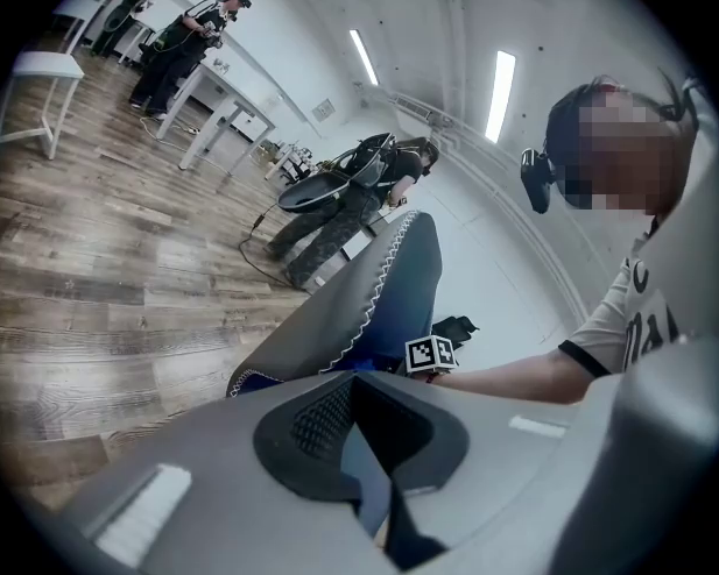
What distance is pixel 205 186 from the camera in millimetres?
1051

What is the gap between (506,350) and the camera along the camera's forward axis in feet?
8.04

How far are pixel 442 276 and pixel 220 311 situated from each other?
3102 millimetres

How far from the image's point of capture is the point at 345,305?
0.15m

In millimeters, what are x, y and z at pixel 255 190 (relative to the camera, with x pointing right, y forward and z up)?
(-1334, 1891, 1264)

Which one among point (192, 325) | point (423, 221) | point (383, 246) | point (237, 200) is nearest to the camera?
point (383, 246)

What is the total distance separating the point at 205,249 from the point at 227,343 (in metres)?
0.59

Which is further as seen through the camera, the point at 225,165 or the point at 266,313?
the point at 225,165

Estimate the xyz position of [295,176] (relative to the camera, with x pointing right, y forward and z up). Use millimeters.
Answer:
(-1734, 4151, 3056)

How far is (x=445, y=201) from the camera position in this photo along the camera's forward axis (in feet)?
9.99

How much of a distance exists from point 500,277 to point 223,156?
462.5cm

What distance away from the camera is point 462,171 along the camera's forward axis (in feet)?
9.71

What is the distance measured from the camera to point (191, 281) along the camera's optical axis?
0.64 m

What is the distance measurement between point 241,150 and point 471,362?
18.353 ft

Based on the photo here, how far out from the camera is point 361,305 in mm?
144

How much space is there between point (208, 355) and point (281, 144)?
541.7 centimetres

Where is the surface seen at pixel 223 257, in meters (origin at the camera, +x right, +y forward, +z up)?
(-0.834, 0.903, 0.181)

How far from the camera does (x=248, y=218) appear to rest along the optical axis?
4.589ft

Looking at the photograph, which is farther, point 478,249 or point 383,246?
point 478,249

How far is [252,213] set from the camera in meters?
1.50

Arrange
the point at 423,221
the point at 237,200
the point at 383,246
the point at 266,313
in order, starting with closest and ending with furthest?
the point at 383,246 → the point at 423,221 → the point at 266,313 → the point at 237,200

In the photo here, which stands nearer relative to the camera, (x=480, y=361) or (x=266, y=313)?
(x=266, y=313)

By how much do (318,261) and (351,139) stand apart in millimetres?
4538
